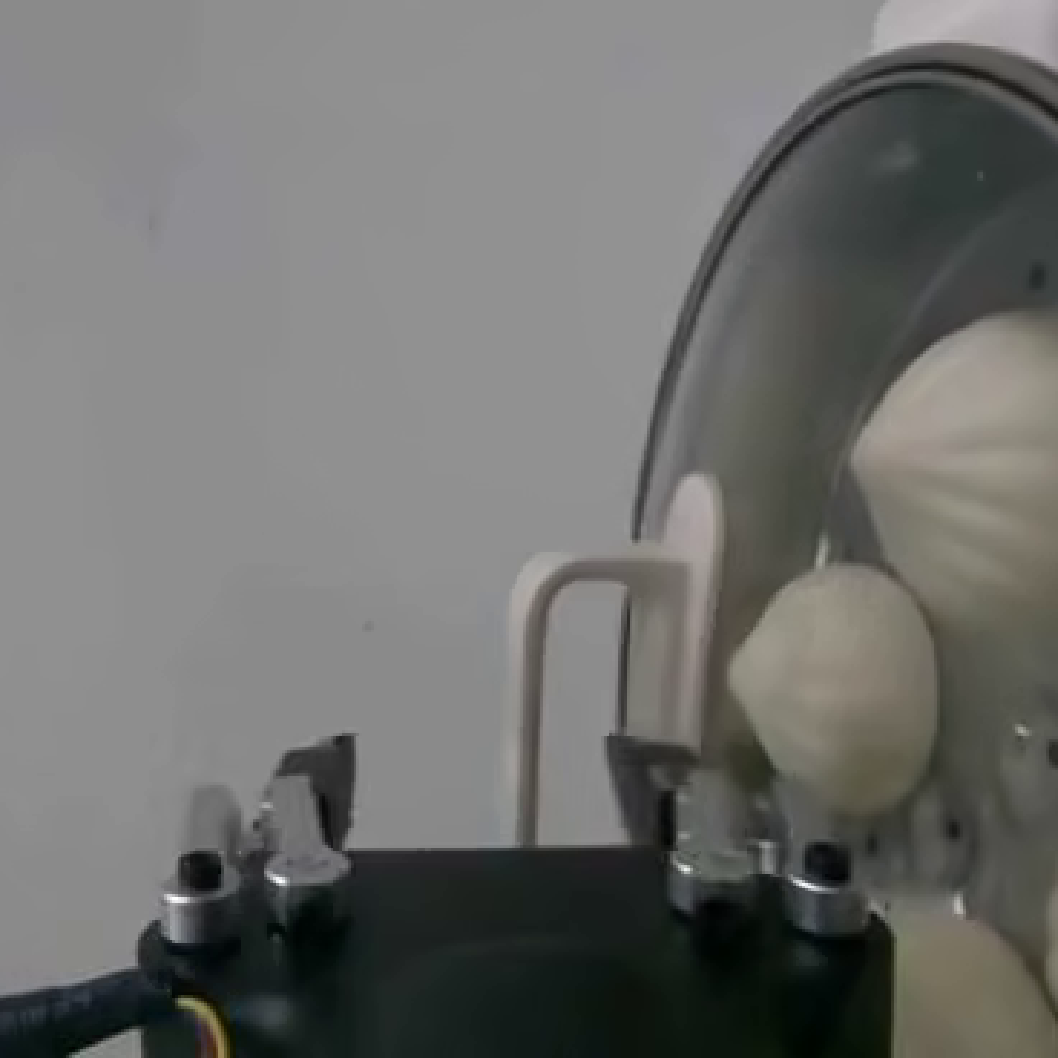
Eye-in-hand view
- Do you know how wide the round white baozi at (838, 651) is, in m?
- 0.059 meters
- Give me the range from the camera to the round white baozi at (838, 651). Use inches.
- 10.9 inches
